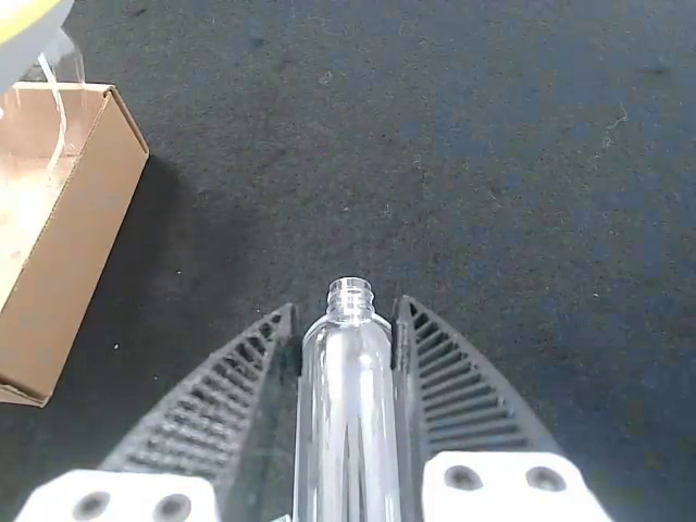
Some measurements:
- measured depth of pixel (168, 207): 28.3 cm.
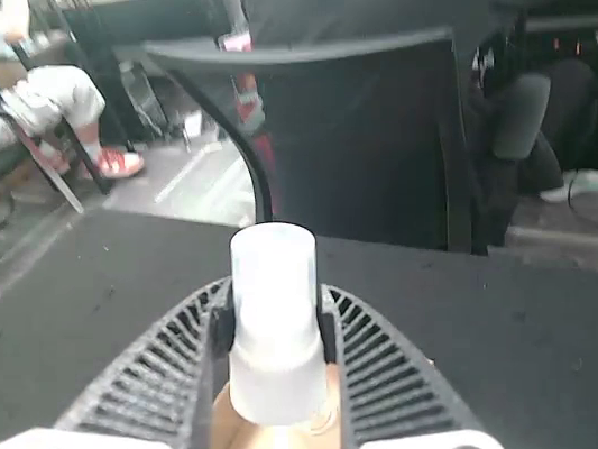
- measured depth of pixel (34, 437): 7.9 cm.
